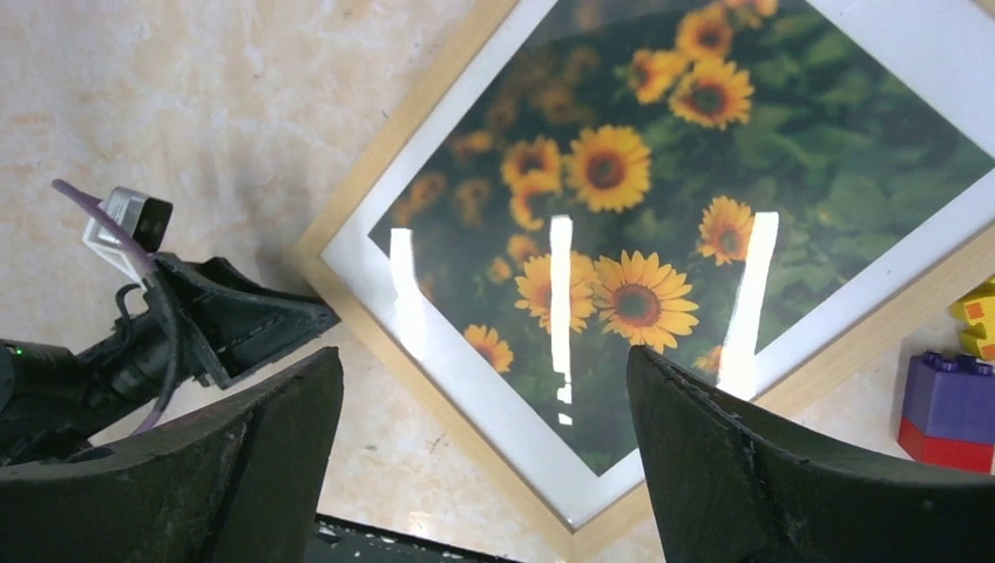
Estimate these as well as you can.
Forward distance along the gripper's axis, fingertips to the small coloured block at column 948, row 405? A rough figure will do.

I'd say 0.05 m.

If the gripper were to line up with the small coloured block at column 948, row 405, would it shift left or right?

Right, I think.

